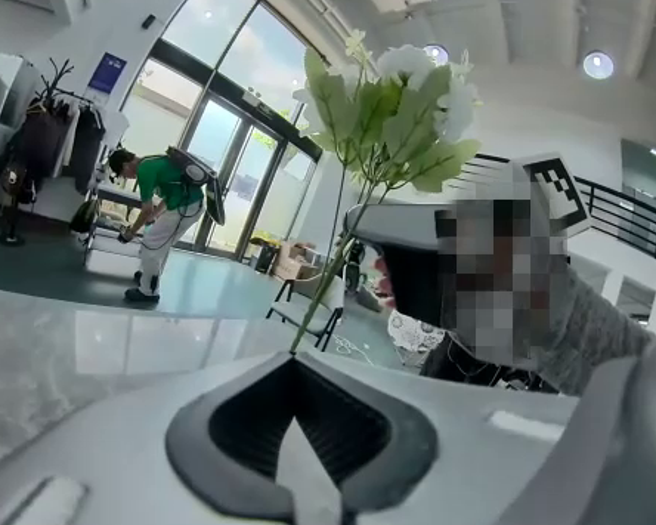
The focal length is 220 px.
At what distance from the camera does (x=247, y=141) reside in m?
3.055

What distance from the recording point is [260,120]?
3.033 metres

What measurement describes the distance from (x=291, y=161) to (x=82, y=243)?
344.9 centimetres

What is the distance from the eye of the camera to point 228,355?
446mm

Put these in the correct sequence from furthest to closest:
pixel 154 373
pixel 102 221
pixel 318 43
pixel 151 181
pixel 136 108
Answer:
pixel 318 43
pixel 136 108
pixel 102 221
pixel 151 181
pixel 154 373

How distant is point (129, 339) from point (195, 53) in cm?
360.0

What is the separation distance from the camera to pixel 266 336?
1.942ft

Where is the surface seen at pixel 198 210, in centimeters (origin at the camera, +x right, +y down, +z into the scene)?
(-99.1, -39.6, 150.9)

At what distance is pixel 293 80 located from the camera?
316.9cm

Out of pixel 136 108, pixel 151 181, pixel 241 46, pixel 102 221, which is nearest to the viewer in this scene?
pixel 151 181

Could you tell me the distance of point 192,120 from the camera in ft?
7.636

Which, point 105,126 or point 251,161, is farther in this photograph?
point 251,161

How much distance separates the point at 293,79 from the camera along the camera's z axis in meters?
3.158

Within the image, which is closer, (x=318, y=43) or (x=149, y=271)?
(x=149, y=271)

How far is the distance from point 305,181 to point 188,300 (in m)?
3.225

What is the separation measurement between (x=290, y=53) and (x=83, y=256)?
4298 mm

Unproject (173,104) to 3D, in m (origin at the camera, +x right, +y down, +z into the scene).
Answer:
(-1.960, -2.085, 2.072)

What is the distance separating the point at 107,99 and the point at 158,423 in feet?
10.084

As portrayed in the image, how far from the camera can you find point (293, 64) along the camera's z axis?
3.033m

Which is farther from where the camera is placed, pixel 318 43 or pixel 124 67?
pixel 318 43

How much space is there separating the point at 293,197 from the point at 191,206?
2.862 meters

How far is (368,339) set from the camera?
9.015 ft

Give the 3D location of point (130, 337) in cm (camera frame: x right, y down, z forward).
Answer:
(-37.6, 15.8, 32.6)
